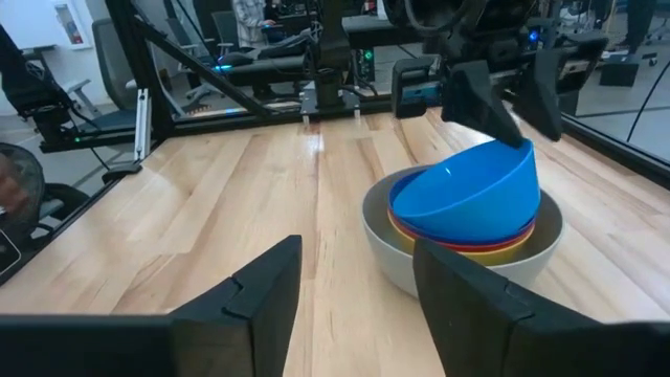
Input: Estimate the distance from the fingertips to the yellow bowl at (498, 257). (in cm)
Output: Something like 16.7 cm.
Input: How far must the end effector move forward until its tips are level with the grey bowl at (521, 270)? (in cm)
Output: 9.8 cm ahead.
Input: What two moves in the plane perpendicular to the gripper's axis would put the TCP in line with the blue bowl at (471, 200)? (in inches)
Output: It's 3.2 in to the right and 1.1 in down in the gripper's frame.
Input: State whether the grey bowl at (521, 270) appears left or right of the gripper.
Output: The grey bowl at (521, 270)? right.
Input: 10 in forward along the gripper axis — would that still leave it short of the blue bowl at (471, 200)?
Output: nope
